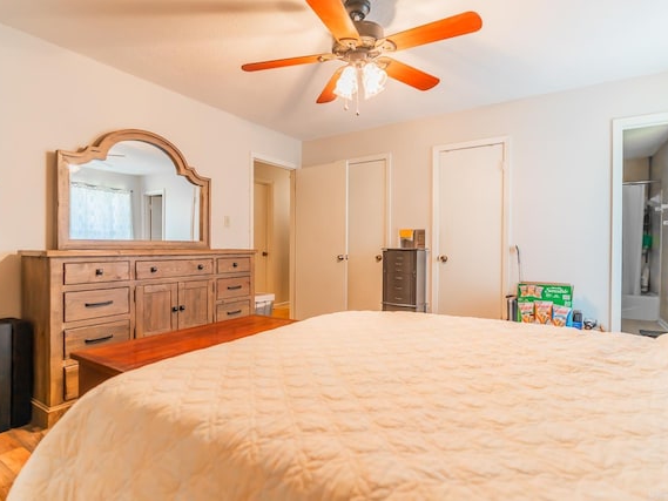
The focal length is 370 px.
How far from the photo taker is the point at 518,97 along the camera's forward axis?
3295 millimetres

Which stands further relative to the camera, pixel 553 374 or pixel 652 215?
pixel 652 215

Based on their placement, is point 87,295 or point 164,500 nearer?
point 164,500

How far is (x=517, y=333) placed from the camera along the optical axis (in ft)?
4.91

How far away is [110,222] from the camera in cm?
266

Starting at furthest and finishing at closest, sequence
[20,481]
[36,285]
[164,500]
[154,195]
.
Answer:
[154,195], [36,285], [20,481], [164,500]

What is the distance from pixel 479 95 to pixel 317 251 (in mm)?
2269

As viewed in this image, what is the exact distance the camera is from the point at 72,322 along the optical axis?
209 centimetres

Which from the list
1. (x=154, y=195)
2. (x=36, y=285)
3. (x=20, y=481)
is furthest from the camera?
(x=154, y=195)

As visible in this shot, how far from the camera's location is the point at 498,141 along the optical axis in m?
3.41

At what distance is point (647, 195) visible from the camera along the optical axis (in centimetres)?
486

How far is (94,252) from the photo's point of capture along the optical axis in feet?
7.14

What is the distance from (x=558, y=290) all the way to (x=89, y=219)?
361 cm

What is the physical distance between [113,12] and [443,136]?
2852mm

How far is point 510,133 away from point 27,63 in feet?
12.1

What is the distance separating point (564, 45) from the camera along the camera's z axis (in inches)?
95.4

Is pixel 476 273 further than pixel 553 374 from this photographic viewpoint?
Yes

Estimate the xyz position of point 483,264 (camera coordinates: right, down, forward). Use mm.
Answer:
(1384, 132, 3482)

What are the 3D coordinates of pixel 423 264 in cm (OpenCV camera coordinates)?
(86, 14, 362)

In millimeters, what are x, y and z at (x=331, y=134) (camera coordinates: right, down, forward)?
(-33, -1366, 4334)

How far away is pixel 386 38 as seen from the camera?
173 cm

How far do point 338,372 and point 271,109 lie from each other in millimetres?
3049

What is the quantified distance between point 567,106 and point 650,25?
93cm
